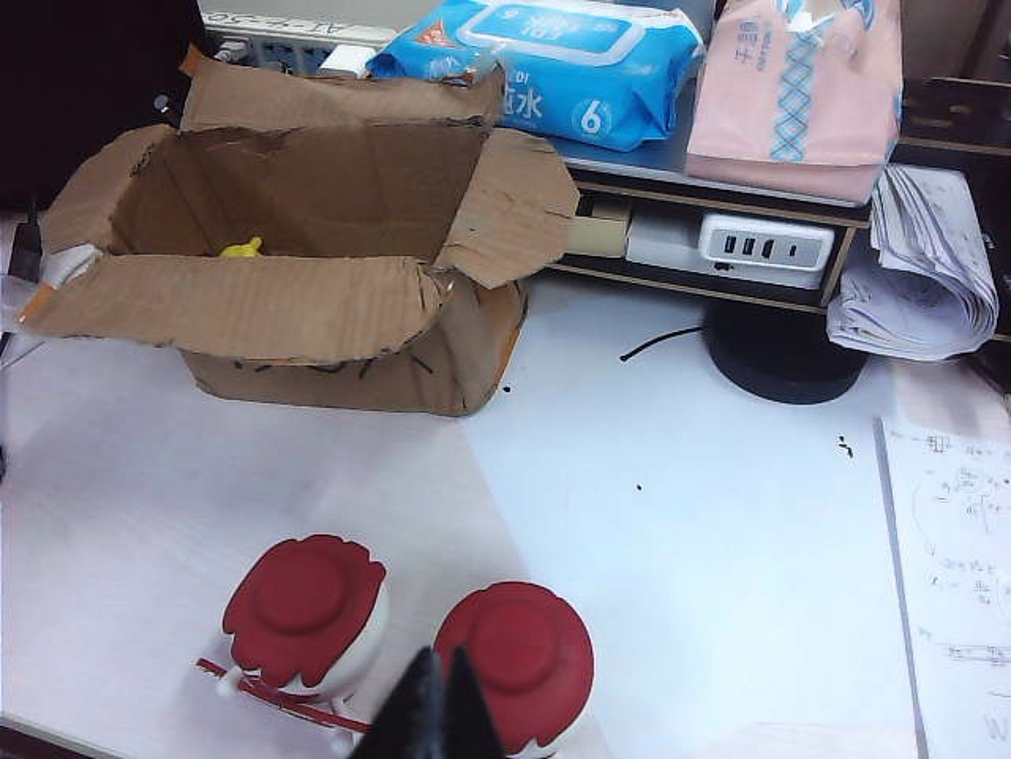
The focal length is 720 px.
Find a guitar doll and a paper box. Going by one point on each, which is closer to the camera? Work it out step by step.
Guitar doll: at (517, 658), depth ≈ 26.9 cm
Paper box: at (300, 310), depth ≈ 33.9 cm
Comparison: 26.9 < 33.9
Closer to the camera: guitar doll
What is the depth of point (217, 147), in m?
0.441
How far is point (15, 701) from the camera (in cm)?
33.3
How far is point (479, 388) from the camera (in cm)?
43.8
